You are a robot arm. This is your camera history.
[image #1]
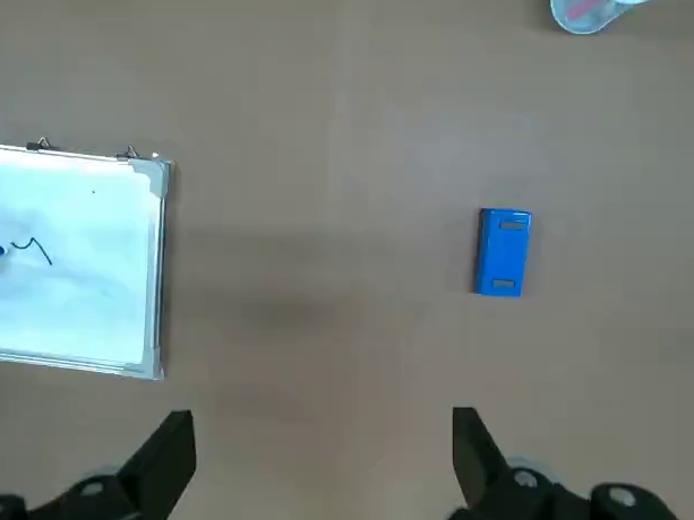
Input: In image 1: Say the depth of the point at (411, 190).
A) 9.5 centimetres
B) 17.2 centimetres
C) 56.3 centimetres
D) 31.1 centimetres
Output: C
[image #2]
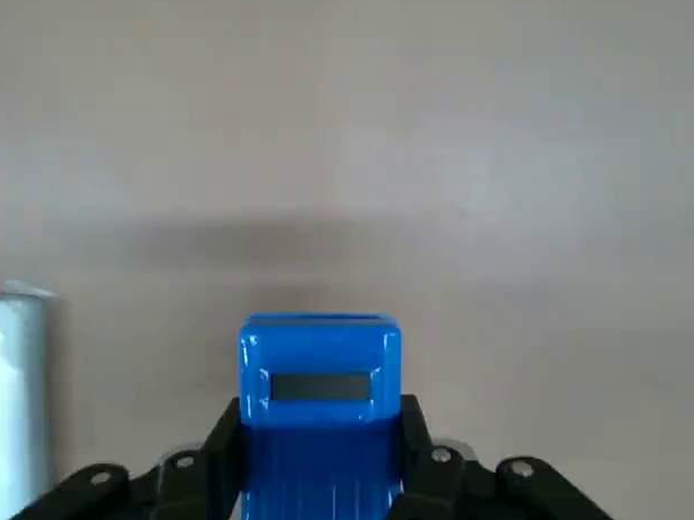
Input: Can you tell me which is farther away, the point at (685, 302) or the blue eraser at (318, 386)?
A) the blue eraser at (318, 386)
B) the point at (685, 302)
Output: B
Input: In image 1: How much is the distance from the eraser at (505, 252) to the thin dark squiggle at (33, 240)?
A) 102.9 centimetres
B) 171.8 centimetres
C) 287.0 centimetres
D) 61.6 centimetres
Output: D
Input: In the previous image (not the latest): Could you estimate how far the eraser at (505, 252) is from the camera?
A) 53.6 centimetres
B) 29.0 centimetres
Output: A
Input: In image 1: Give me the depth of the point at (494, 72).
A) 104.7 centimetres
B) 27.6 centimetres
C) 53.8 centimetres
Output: C
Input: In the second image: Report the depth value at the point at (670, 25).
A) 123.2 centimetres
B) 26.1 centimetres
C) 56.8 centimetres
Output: B
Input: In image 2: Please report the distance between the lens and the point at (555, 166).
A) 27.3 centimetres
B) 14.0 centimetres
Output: A
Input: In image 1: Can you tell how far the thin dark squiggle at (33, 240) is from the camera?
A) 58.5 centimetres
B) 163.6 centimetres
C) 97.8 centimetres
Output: A
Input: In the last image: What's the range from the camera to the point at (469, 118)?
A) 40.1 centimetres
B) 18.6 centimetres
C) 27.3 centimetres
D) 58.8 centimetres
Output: C
